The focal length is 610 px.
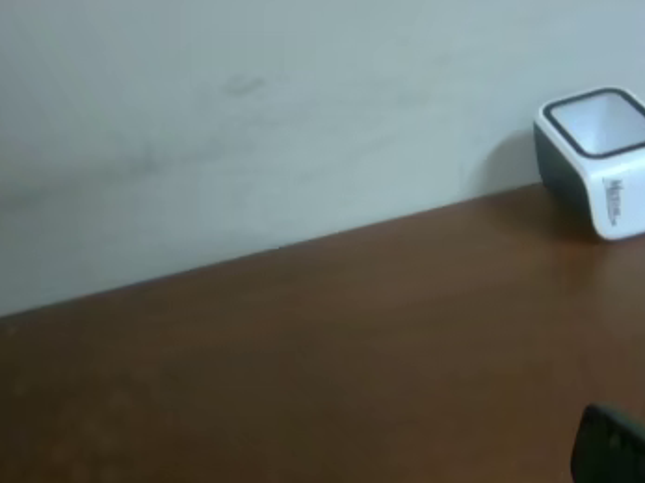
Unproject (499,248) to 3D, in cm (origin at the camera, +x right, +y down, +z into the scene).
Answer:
(15.1, 0.5, 53.1)

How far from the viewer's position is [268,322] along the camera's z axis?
0.517m

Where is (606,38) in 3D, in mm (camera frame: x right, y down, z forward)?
(261, -188, 567)

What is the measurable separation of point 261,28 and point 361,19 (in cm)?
9.2

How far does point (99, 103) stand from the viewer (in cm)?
57.0

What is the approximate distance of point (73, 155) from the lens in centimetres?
59.0

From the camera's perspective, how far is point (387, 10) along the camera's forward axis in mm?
545

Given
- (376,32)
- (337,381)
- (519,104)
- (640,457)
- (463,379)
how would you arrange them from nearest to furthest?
(640,457) → (463,379) → (337,381) → (376,32) → (519,104)

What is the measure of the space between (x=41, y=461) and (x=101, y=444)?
0.046 m

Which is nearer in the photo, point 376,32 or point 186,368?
point 186,368

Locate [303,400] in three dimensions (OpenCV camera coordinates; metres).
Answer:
(-0.013, 0.109, 0.417)

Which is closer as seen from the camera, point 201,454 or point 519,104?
point 201,454

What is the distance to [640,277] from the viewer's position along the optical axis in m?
0.448

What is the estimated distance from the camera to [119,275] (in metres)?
0.650

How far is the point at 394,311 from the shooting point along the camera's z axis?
48.7 centimetres

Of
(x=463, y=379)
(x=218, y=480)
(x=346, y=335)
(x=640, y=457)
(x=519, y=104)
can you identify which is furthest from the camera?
(x=519, y=104)

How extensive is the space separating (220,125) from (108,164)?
12.2 centimetres

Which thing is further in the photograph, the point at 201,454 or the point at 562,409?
the point at 201,454

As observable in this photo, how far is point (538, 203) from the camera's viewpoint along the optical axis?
23.05 inches

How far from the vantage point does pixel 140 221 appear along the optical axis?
624 mm

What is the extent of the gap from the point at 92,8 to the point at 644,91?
1.721 feet

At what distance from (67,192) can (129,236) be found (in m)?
0.077

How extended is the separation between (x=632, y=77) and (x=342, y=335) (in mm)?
375
